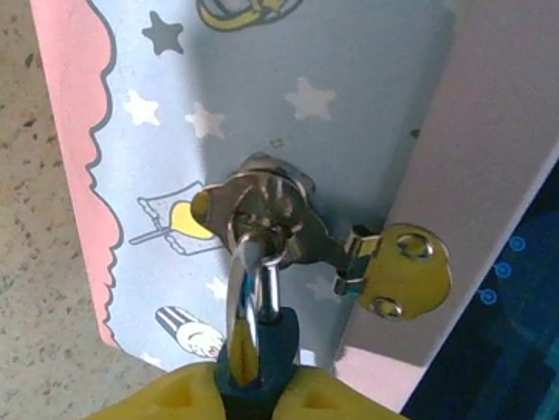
In this picture, how far from the camera is the pastel tin at pixel (257, 44)?
0.075 m
In this picture, how far from the camera is the padlock at pixel (251, 357)?
0.082 m
In this picture, how far from the camera is the surface at (510, 293)?
0.713 m
In this picture, how far from the camera is the surface at (225, 206)?
0.090 m
In this picture, how far from the camera is the surface at (121, 11)?
0.081 m
In this picture, how far from the camera is the surface at (124, 337)?
0.148 m
How far is the pastel tin at pixel (257, 44) from the padlock at pixel (251, 357)?
0.041 m
